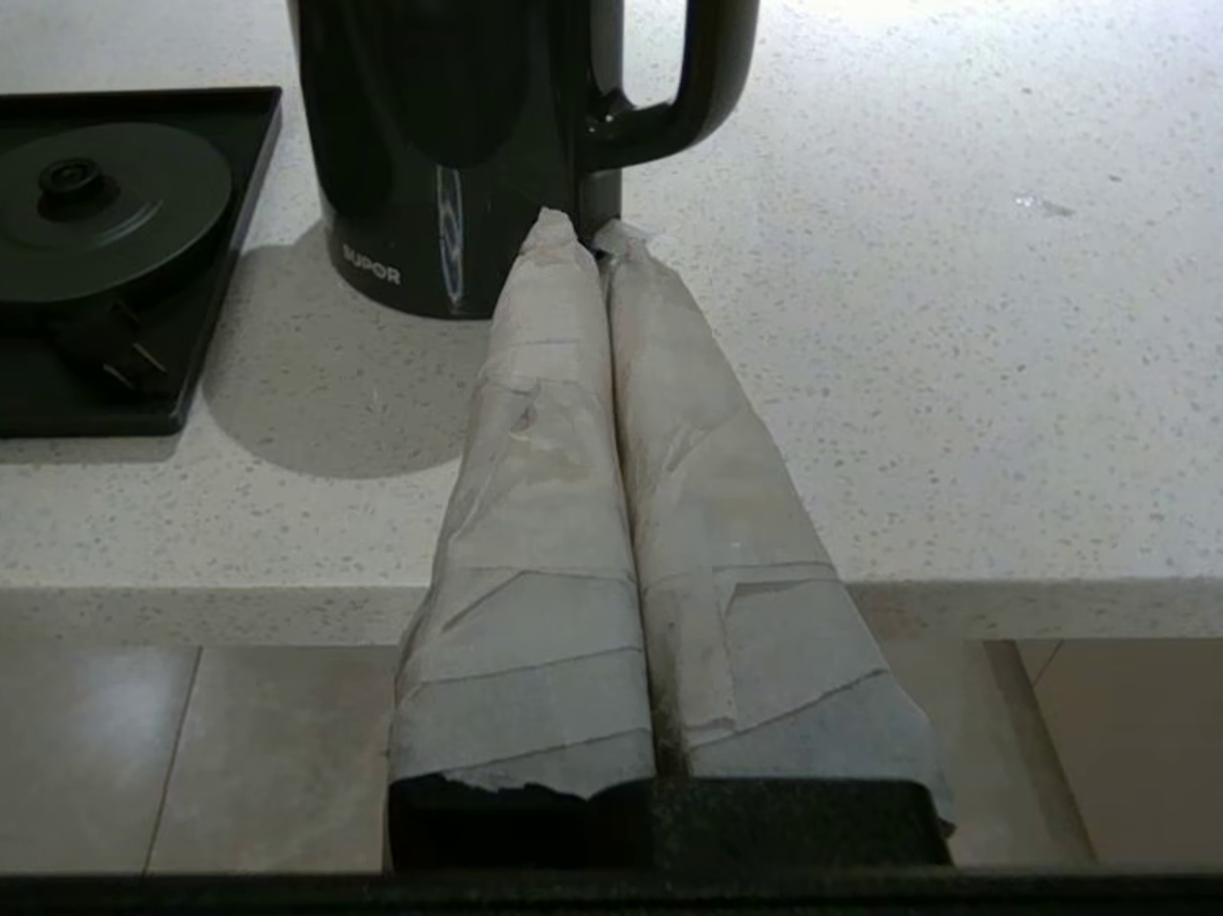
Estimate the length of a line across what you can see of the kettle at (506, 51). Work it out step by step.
Physical size ≈ 16.3 cm
Edge pixels: (297, 51), (750, 51)
Size in the image = 750 − 297 = 453 px
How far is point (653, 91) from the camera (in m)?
0.565
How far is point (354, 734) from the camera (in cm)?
122.1
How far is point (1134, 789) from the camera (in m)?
1.025
